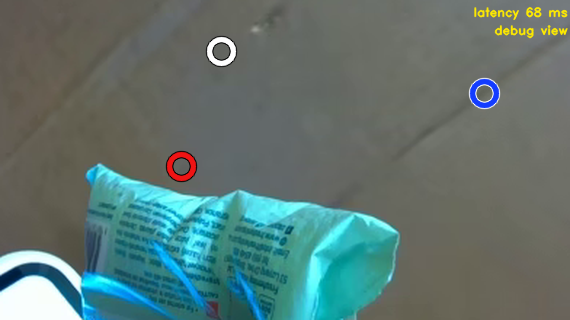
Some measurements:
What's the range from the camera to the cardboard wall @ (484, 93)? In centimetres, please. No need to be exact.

The cardboard wall @ (484, 93) sits about 24 centimeters away.

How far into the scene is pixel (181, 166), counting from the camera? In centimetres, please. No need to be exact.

I'd estimate 27 centimeters.

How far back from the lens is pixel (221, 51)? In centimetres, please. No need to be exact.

That's 26 centimeters.

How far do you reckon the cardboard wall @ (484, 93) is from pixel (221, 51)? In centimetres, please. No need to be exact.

The distance is about 14 centimeters.

